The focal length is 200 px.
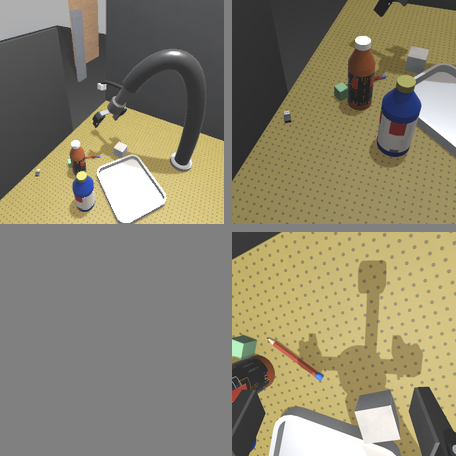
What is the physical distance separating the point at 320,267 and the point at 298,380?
168mm

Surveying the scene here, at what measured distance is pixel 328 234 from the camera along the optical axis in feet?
0.826

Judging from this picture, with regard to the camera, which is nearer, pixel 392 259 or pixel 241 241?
pixel 392 259

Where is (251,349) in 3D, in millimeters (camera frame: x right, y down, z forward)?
(-140, 8, 298)

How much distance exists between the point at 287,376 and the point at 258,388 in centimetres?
4.7

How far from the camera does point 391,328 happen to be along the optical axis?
25.7cm

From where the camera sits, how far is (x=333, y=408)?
29.8cm

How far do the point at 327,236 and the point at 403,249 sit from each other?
9.8cm

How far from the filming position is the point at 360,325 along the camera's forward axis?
0.869 feet

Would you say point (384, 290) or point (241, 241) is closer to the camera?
point (384, 290)

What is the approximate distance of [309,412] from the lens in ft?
0.983

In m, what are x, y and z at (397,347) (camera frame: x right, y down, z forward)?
(0.071, 0.005, 0.260)

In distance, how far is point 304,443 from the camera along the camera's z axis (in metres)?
0.318

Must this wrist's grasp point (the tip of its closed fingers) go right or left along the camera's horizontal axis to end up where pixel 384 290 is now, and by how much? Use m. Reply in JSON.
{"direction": "right", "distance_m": 0.058}

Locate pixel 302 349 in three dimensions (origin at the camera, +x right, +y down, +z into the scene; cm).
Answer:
(-6.2, 0.8, 29.1)

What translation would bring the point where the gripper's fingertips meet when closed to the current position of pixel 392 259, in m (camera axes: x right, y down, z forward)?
(0.066, -0.142, 0.112)

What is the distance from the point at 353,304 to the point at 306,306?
6.8 cm

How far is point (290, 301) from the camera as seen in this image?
0.920 feet

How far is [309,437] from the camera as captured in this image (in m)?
0.314

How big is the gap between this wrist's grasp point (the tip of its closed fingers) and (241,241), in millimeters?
983

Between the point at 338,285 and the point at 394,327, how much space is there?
0.306 ft

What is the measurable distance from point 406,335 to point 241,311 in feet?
0.803

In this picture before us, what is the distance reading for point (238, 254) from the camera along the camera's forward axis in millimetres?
954
